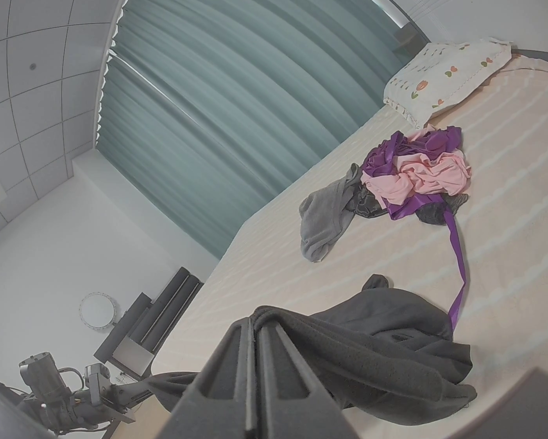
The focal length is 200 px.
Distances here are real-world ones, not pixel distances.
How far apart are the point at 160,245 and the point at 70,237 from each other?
53.85 inches

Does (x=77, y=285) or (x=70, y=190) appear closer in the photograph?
(x=77, y=285)

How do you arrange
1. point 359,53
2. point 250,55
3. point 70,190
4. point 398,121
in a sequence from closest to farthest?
point 398,121 → point 359,53 → point 250,55 → point 70,190

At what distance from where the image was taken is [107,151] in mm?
2377

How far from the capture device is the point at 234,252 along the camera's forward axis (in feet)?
4.629

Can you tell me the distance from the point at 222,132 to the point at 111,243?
230.1 cm

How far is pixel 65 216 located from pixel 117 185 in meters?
0.945

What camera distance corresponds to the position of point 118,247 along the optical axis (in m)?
2.417

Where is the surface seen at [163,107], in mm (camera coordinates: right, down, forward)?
(-1119, -1168, 1732)

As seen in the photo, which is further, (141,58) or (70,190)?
(70,190)

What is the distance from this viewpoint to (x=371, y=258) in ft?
1.364

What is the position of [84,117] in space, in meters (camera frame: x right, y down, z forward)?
(-2.473, -1.361, 1.791)

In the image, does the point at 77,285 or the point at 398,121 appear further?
the point at 77,285

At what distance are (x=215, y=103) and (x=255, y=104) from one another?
1.263 feet

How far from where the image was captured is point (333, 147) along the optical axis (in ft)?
5.198

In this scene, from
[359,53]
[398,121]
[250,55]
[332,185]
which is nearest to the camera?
[332,185]

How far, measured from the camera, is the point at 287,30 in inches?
43.97

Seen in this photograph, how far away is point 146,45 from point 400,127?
2245 mm

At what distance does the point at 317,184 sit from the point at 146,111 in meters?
2.063

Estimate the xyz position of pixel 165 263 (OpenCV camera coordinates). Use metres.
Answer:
(-1.649, 0.683, 2.782)

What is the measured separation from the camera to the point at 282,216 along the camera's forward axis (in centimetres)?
112.8

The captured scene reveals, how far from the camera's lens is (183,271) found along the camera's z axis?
2.672 metres

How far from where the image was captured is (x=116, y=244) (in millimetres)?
2413
